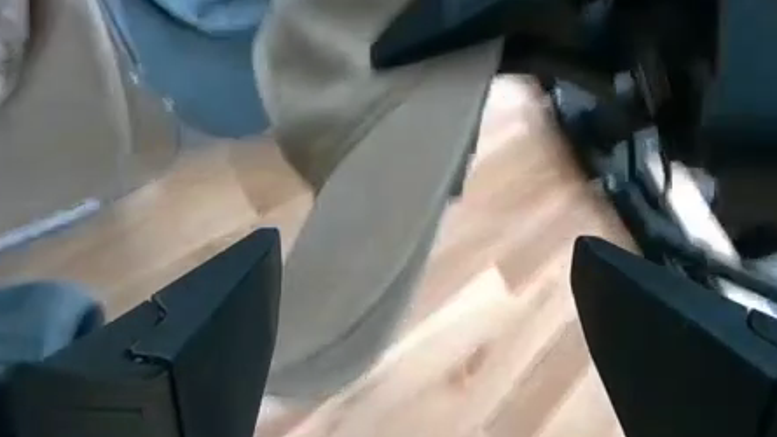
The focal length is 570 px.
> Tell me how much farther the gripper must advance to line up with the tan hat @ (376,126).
approx. 3.6 in
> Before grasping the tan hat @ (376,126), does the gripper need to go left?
yes
